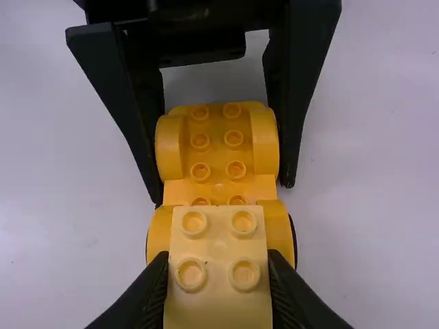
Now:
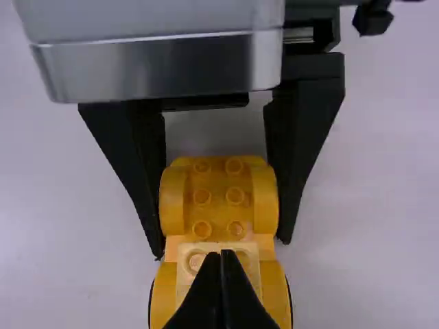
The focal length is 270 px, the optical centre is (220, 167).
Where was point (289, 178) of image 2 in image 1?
[286, 109]
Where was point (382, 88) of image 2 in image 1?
[386, 38]
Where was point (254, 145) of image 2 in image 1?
[254, 98]
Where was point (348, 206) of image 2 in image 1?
[352, 152]
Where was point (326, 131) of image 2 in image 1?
[322, 50]
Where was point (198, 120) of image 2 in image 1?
[197, 78]
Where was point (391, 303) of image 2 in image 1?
[400, 245]
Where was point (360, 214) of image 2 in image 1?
[366, 159]
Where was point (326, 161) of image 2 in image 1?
[329, 110]
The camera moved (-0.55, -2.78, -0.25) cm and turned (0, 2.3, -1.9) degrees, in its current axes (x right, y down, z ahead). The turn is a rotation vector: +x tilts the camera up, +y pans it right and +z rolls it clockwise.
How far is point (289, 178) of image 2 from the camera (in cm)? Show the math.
Same point in image 1: (286, 109)
Lens distortion: small
Corrected for the turn = (286, 109) rotated by (0, -2.3, 1.9) degrees = (276, 112)
Parallax in y = 112 − 178 = -66 px
Pixels from centre = 112 − 167 = -55 px
Depth = (focal length × move down − pixels from centre × move ahead) / parallax = (270 × (-2.78) − (-55) × (-0.25)) / (-66) = (-750.6 − 13.75) / (-66) = -764.35 / (-66) = 11.6 cm
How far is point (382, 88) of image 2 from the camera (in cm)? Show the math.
Same point in image 1: (386, 38)
Lens distortion: small
Corrected for the turn = (386, 38) rotated by (0, -2.3, 1.9) degrees = (375, 46)
Parallax in y = 46 − 88 = -42 px
Pixels from centre = 46 − 167 = -121 px
Depth = (focal length × move down − pixels from centre × move ahead) / parallax = (270 × (-2.78) − (-121) × (-0.25)) / (-42) = (-750.6 − 30.25) / (-42) = -780.85 / (-42) = 18.6 cm
